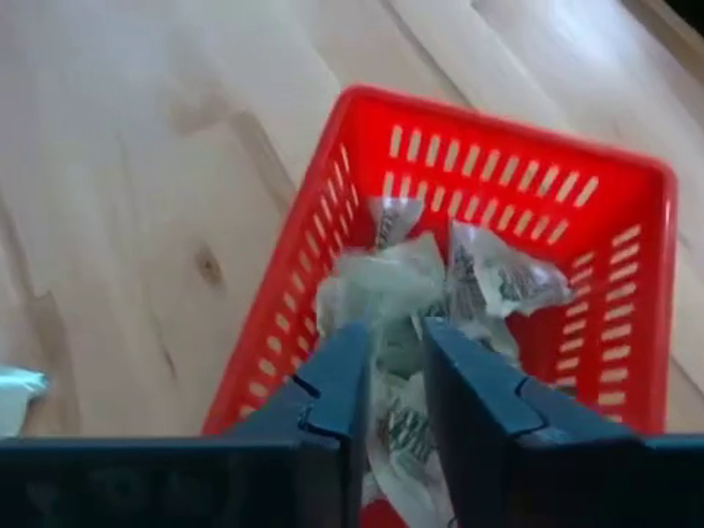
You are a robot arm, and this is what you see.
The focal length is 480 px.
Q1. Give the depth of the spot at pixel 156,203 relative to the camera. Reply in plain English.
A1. Estimated at 8.3 inches.

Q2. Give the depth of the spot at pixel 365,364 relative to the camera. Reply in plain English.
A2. Estimated at 3.2 inches.

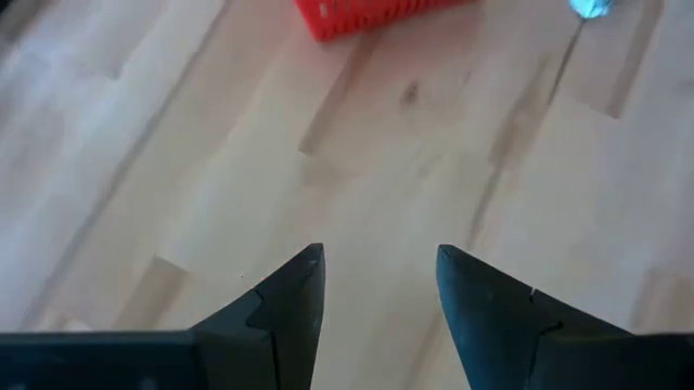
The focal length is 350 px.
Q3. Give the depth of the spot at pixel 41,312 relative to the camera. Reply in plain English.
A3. Estimated at 8.0 inches.

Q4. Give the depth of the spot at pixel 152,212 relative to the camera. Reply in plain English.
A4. Estimated at 8.4 inches.

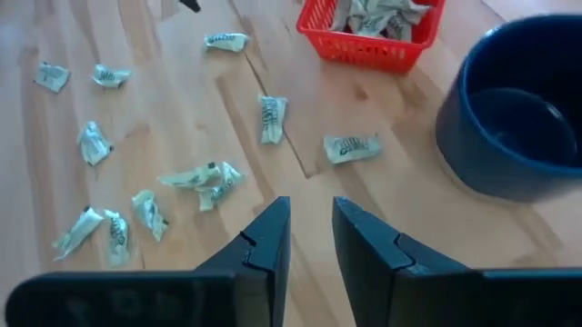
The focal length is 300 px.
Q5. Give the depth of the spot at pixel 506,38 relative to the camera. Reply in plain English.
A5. Estimated at 7.4 inches.

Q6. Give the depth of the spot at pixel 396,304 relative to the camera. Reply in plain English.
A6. Estimated at 2.4 inches.

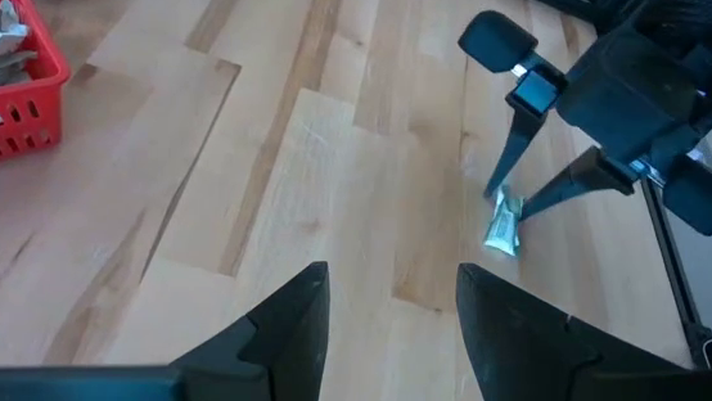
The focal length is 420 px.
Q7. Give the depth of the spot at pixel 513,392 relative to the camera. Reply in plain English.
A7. Estimated at 3.0 inches.

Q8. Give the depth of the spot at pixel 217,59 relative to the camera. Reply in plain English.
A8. Estimated at 11.7 inches.

